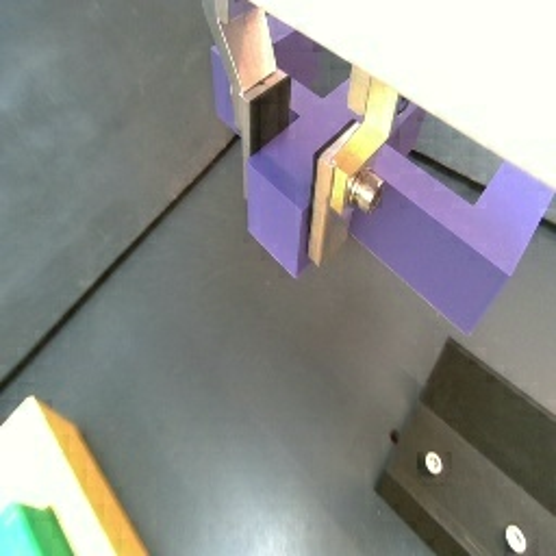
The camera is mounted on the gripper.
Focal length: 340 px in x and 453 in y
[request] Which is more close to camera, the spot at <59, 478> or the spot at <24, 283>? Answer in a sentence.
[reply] For the spot at <59, 478> versus the spot at <24, 283>, closer to the camera is the spot at <59, 478>.
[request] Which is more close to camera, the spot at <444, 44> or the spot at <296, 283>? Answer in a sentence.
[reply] For the spot at <444, 44> versus the spot at <296, 283>, closer to the camera is the spot at <444, 44>.
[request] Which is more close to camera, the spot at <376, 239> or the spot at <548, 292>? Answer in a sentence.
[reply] For the spot at <376, 239> versus the spot at <548, 292>, closer to the camera is the spot at <376, 239>.
